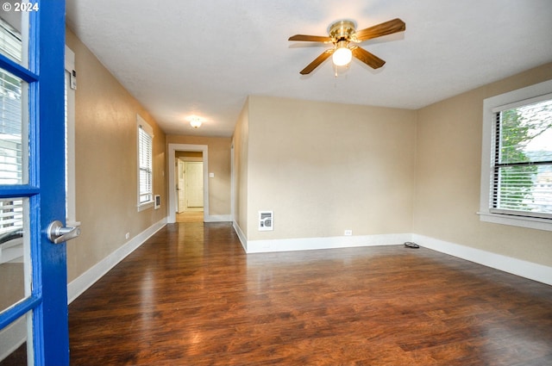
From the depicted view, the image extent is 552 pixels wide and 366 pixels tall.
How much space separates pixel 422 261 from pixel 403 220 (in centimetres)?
103

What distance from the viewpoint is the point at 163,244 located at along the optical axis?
13.0 feet

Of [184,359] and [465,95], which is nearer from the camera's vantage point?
[184,359]

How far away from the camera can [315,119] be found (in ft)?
12.1

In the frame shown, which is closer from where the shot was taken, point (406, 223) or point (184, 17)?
point (184, 17)

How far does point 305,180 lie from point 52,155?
321 cm

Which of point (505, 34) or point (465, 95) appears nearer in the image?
point (505, 34)

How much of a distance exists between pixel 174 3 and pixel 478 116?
3.97 metres

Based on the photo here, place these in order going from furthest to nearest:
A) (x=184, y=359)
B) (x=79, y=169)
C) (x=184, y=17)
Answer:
(x=79, y=169) → (x=184, y=17) → (x=184, y=359)

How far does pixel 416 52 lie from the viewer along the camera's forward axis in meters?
2.29

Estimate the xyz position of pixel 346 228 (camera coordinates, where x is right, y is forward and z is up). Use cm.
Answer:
(123, 383, -80)

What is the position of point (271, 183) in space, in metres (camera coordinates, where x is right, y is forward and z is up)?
(-0.08, 3.50, -0.01)

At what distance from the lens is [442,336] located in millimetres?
1626

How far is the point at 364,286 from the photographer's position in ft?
7.86

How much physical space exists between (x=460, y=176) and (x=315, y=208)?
2.26m

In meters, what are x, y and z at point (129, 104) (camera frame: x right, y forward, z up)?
(-2.27, 3.40, 1.22)

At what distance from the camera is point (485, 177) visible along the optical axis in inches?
120

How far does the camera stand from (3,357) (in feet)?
2.20

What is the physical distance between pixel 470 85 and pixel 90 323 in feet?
16.5

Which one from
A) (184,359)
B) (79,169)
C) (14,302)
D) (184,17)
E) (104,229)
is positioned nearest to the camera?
(14,302)

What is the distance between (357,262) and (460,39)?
2770mm

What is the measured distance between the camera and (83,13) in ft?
5.82

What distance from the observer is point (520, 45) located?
2.19 meters
